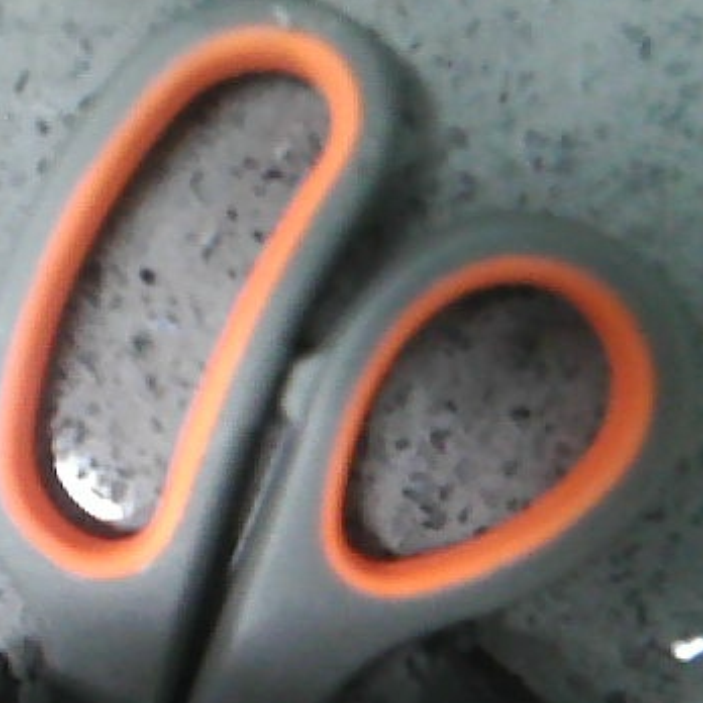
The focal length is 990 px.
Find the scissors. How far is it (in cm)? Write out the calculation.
Position in the image: (203, 631)
Endpoints: (16, 250), (385, 649)
Apparent size = √((385 − 16)² + (649 − 250)²) = 543 px
Actual size ≈ 6.3 cm
Depth = focal length × actual size ÷ apparent size = 990 × 6.3 ÷ 543 = 11.5 cm
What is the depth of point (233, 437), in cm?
11.1
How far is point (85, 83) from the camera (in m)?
0.12
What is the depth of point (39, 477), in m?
0.12
